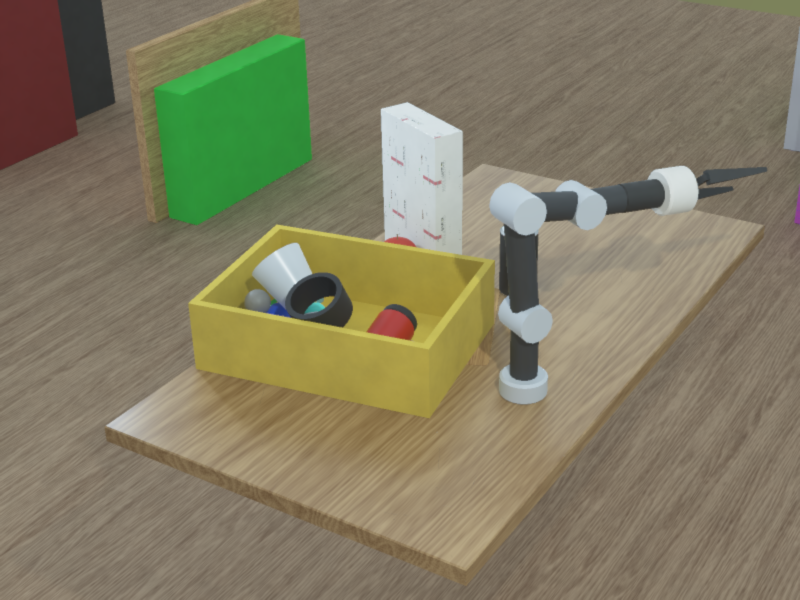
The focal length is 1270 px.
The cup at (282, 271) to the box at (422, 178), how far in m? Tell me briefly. Just about 0.34 metres.
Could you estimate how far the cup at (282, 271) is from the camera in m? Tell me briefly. Approximately 2.02 metres.
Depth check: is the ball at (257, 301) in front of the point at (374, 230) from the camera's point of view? yes
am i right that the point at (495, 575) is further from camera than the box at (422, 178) yes
